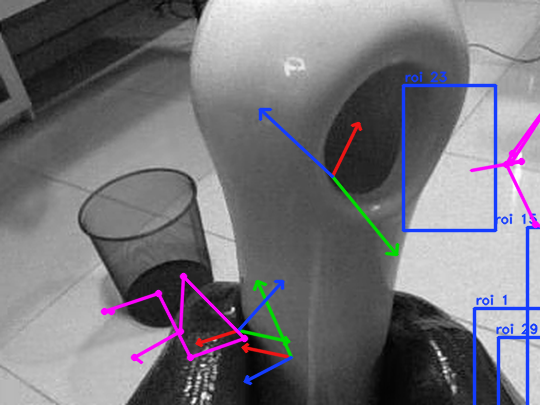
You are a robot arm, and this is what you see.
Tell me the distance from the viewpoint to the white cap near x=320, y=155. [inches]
2.5
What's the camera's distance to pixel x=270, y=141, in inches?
2.4
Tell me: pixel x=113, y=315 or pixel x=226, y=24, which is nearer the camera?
pixel x=226, y=24
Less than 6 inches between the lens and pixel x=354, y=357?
Yes
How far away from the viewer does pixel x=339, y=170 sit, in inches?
2.6
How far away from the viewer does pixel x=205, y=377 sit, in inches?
2.7
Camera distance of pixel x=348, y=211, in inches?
2.6
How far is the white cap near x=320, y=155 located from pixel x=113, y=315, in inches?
49.9
